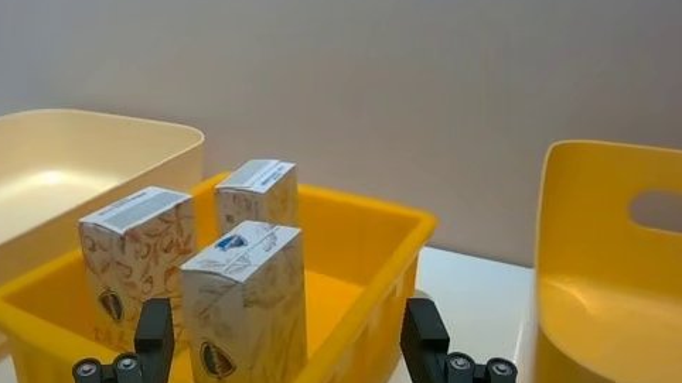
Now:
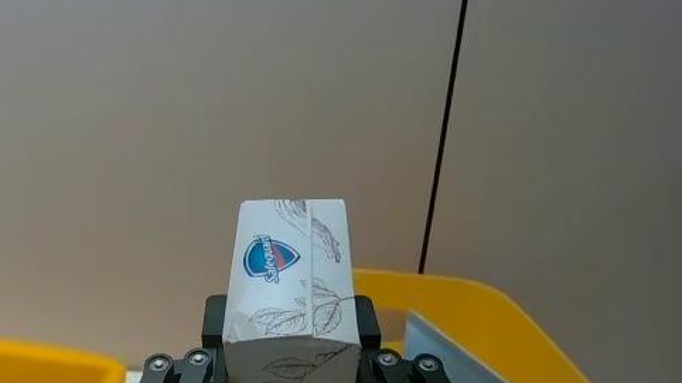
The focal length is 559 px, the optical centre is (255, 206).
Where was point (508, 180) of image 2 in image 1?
out of view
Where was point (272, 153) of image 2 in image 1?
[611, 19]
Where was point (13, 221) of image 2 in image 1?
[328, 93]
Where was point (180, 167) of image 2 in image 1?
[500, 38]
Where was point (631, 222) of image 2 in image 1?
out of view
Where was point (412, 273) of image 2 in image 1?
out of view
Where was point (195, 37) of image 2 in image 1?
out of view
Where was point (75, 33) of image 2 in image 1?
out of view
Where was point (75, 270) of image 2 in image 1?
[380, 143]
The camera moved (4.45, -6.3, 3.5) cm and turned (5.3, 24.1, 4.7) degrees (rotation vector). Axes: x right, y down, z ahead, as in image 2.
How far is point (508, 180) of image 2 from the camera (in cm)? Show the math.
Match in image 1: out of view, so can't triangulate
Depth ≈ 41.4 cm
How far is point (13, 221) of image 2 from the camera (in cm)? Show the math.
Match in image 1: (328, 93)
Lens distortion: small
With the camera's turn undone = (328, 93) rotated by (-5.3, -24.1, -4.7) degrees = (81, 148)
Disparity in y = 148 - 221 = -73 px
Pixels from centre = 148 - 206 = -58 px
Depth = (focal length · move down - pixels from centre · move ahead) / disparity = (559 · (-6.3) - (-58) · 3.5) / (-73) = (-3521.7 - (-203)) / (-73) = -3318.7 / (-73) = 45.5 cm
